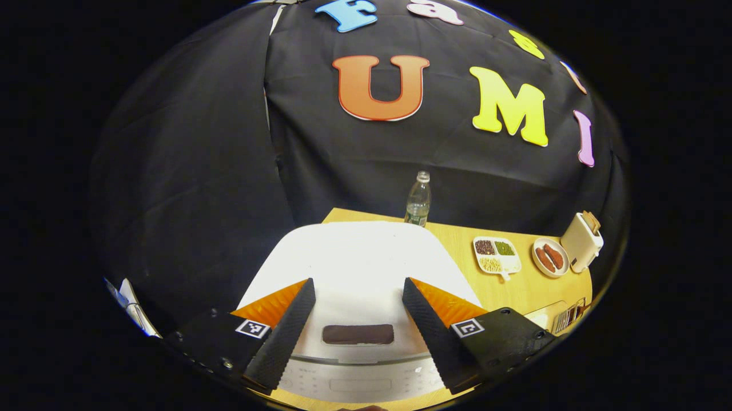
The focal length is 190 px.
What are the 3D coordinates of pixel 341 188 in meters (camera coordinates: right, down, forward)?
(-0.093, -0.086, 0.700)

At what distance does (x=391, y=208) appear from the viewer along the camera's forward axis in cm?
70.3

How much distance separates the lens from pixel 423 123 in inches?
20.24

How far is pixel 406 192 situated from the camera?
2.151 ft

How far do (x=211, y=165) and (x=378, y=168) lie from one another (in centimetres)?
58.6

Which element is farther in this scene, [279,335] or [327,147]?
[327,147]

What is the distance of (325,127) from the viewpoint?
22.43 inches

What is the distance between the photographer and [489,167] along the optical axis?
523mm

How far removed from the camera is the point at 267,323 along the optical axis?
0.247 ft

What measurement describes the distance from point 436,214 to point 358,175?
1.132ft

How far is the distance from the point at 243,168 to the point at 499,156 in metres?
0.909

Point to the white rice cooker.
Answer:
(360, 257)

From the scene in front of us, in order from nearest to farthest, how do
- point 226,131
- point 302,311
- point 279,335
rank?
1. point 279,335
2. point 302,311
3. point 226,131

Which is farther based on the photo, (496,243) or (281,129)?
(281,129)

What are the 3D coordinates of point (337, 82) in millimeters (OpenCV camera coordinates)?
(-95, -487, 480)

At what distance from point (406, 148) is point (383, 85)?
10.19 inches

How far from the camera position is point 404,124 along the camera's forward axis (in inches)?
20.73

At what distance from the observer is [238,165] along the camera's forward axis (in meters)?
0.513
